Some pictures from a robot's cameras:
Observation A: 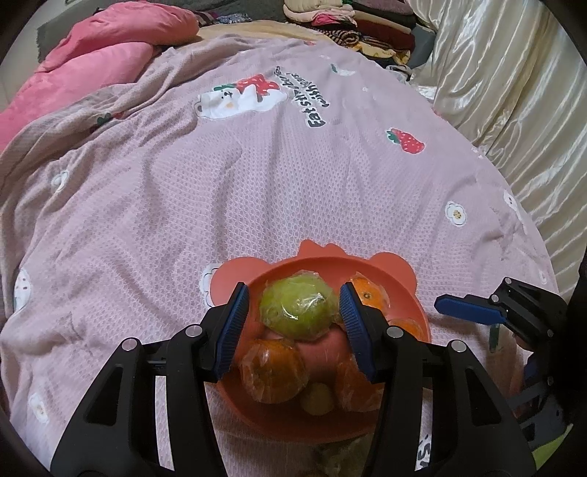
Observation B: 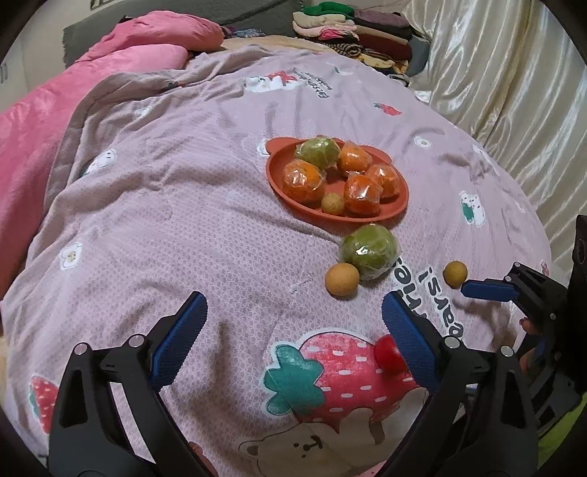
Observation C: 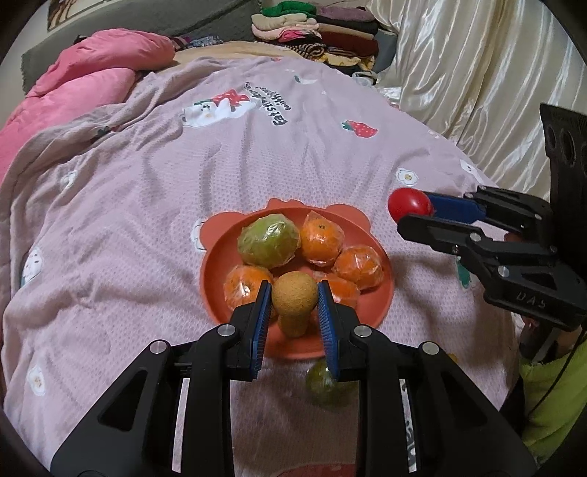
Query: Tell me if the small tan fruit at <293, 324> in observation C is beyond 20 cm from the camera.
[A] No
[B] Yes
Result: [A] No
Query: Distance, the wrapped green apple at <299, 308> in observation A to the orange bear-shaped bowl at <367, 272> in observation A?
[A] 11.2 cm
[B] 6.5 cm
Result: [B] 6.5 cm
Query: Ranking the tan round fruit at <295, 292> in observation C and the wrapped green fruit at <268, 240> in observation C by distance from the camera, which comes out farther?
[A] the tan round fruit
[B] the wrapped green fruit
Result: [B] the wrapped green fruit
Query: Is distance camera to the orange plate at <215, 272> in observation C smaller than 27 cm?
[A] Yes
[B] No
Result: [A] Yes
